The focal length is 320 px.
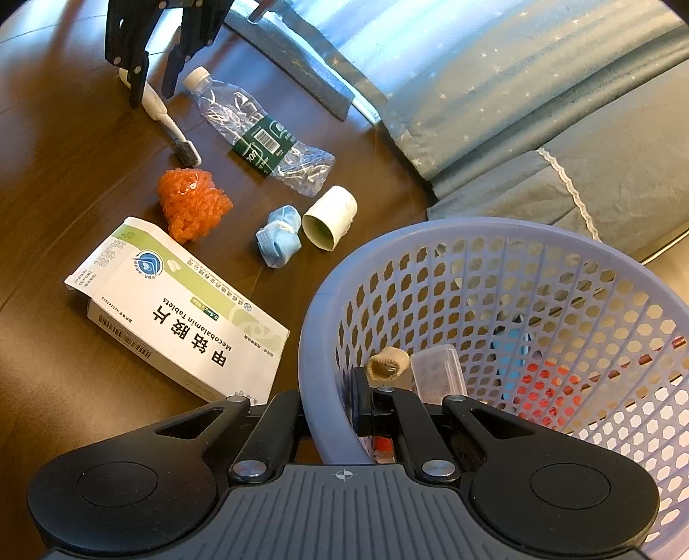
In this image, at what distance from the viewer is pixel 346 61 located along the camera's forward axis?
0.728m

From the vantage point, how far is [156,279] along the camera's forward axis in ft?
0.621

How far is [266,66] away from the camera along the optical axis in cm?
55.8

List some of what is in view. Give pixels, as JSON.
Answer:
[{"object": "dark wooden floor", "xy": [52, 181]}]

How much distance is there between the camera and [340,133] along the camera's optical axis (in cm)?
66.7

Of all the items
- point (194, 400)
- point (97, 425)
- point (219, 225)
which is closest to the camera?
point (97, 425)

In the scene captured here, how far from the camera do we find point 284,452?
0.067m

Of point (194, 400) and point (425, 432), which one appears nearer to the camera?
point (425, 432)

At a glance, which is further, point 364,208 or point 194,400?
point 364,208

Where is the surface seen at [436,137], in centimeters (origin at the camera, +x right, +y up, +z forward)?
(30.4, 47.3, 75.8)

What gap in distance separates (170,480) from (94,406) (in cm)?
14.3

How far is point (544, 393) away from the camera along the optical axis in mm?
227

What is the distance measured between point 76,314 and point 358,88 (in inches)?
36.61

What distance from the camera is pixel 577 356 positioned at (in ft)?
0.655

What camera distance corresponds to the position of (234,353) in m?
0.207

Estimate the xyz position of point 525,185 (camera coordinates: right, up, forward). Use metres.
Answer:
(0.455, 0.276, 0.586)

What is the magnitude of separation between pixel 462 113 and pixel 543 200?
33.6 centimetres

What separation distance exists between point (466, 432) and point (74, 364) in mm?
202
